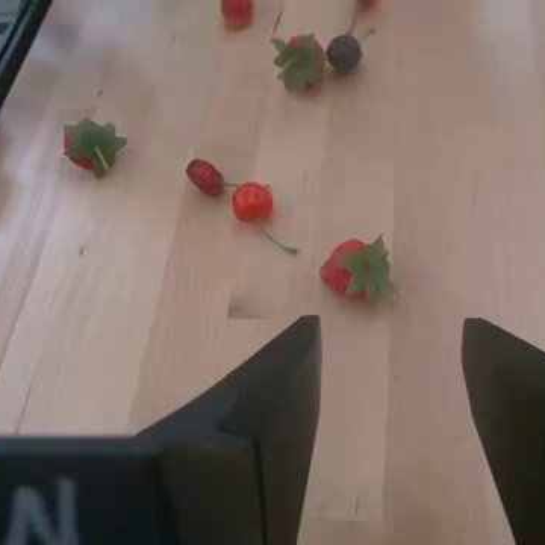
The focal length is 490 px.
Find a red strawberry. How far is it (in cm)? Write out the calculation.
Location: (205, 176)
Opposite edges: (190, 162), (221, 193)
Size in the image = √((221 − 190)² + (193 − 162)²) = 44 px
Real size ≈ 2.7 cm
Distance from the camera = focal length × real size / size in the image = 490 × 2.7 / 44 = 30.1 cm
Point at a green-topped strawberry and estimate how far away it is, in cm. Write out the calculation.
Location: (91, 141)
Opposite edges: (77, 163), (100, 126)
Size in the image = √((100 − 77)² + (163 − 126)²) = 44 px
Real size ≈ 3.0 cm
Distance from the camera = focal length × real size / size in the image = 490 × 3.0 / 44 = 33.4 cm
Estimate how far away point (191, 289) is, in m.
0.29
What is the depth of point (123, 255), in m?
0.31
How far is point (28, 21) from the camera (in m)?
0.44
